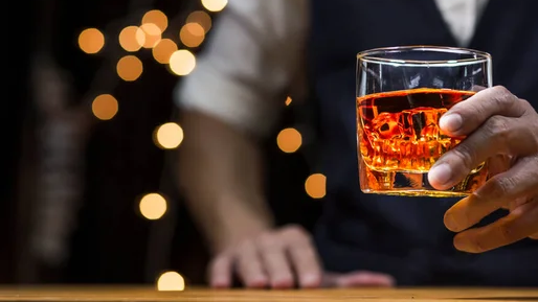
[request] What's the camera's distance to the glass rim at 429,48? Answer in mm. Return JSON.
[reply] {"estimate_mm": 907}
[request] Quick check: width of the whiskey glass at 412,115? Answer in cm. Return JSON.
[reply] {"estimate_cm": 8.9}
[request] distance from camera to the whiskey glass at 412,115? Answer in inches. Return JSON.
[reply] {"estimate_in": 33.7}
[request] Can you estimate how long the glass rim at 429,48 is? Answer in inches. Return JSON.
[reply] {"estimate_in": 3.3}
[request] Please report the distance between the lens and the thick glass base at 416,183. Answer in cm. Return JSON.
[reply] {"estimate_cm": 85.3}
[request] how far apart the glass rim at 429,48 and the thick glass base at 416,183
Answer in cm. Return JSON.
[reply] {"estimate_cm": 9.9}
